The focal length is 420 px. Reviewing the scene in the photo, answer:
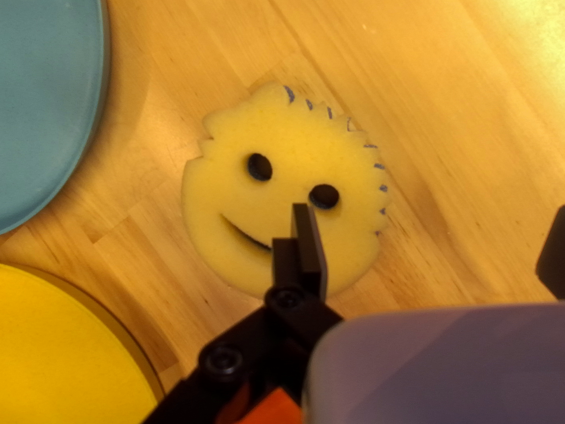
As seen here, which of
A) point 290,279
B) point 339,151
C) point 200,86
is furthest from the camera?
point 200,86

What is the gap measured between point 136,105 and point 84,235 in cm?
9.2

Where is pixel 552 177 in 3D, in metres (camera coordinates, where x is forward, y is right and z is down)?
(0.209, 0.130, -0.017)

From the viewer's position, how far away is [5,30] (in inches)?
9.42

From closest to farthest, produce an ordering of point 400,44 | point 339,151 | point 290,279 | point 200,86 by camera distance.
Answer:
point 290,279 → point 339,151 → point 400,44 → point 200,86

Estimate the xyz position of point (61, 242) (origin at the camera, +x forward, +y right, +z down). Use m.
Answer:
(0.267, -0.146, 0.020)

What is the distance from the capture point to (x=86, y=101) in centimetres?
24.0

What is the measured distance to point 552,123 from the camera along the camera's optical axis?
0.20 m

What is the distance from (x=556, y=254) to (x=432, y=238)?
0.08 m

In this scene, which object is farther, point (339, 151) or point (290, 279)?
point (339, 151)

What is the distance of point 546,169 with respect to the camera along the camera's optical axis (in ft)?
0.69

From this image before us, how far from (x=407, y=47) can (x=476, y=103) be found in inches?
1.71

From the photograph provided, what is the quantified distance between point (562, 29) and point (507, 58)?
24 mm

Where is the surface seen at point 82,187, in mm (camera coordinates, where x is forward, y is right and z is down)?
(256, -126, -16)

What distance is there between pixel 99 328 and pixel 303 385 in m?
0.21

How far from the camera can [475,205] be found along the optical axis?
8.59 inches

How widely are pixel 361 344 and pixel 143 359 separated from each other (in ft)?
0.75

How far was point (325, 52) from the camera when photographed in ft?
0.71

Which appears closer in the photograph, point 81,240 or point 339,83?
point 339,83

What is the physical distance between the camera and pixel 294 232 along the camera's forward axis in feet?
0.42

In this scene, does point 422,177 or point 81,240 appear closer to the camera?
point 422,177

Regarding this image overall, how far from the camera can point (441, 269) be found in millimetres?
228

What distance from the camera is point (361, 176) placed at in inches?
7.37
